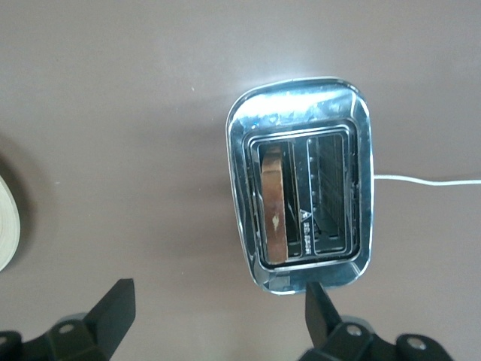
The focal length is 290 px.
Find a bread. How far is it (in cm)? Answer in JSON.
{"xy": [273, 202], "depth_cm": 27.5}
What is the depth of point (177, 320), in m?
0.586
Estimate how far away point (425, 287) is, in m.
0.561
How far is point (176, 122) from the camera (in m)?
0.478
